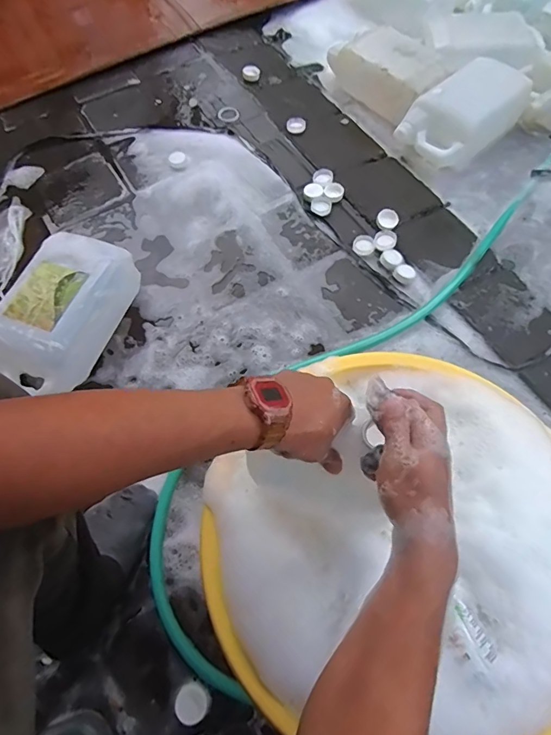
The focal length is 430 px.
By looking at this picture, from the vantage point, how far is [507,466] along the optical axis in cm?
54.7

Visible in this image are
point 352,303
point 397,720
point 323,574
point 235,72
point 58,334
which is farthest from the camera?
point 235,72

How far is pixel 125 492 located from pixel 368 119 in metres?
1.134

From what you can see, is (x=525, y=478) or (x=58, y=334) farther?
(x=58, y=334)

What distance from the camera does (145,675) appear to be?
624 mm

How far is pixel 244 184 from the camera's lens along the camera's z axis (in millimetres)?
1052

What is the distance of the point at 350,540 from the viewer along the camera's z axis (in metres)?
0.518

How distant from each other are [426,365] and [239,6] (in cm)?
142.7

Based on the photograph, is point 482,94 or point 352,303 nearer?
point 352,303

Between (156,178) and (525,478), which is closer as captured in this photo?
(525,478)

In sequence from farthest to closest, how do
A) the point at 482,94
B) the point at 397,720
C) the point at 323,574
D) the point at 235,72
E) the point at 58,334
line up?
1. the point at 235,72
2. the point at 482,94
3. the point at 58,334
4. the point at 323,574
5. the point at 397,720

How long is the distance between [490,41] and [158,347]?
1181 millimetres

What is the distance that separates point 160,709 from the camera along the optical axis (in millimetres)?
606

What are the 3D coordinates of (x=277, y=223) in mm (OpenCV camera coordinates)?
(6, -327, 987)

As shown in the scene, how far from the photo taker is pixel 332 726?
0.321 meters

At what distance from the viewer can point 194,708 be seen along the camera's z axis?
59.2 centimetres

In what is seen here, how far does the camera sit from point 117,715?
609 millimetres

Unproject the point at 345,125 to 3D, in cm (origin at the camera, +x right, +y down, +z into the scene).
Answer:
(18.3, -63.6, 113.8)

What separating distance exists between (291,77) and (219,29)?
0.326m

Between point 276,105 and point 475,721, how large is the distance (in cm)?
133.3

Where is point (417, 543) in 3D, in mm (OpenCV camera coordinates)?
(116, 144, 355)

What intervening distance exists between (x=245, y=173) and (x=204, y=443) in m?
0.913

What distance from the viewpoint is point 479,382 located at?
61.0cm
